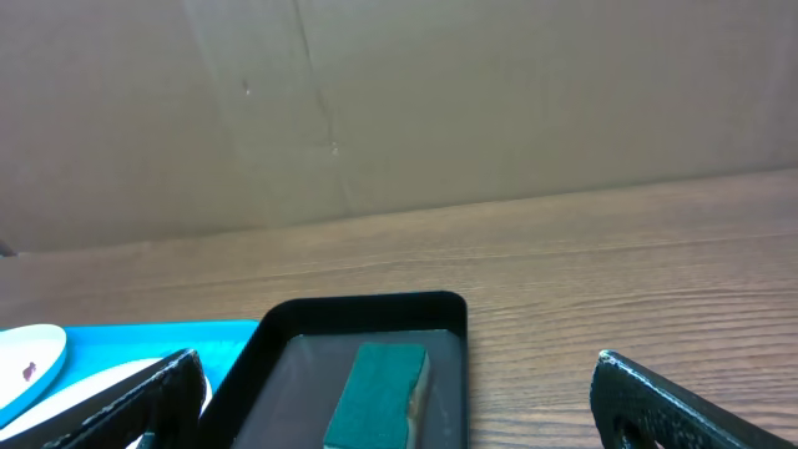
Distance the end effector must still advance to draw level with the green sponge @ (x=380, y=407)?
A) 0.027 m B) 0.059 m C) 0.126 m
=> C
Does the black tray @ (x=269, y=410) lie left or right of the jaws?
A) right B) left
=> B
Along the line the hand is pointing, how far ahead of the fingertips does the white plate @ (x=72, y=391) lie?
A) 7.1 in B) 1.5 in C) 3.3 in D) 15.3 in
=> A
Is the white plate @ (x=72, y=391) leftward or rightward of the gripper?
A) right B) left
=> B
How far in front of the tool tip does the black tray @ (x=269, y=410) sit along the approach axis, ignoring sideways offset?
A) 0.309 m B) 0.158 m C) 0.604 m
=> B
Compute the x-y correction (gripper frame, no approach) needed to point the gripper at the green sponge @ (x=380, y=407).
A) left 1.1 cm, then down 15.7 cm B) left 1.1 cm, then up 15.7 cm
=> A
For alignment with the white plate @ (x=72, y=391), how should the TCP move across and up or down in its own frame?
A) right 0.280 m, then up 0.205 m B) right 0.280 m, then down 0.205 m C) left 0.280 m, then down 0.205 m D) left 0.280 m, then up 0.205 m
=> C
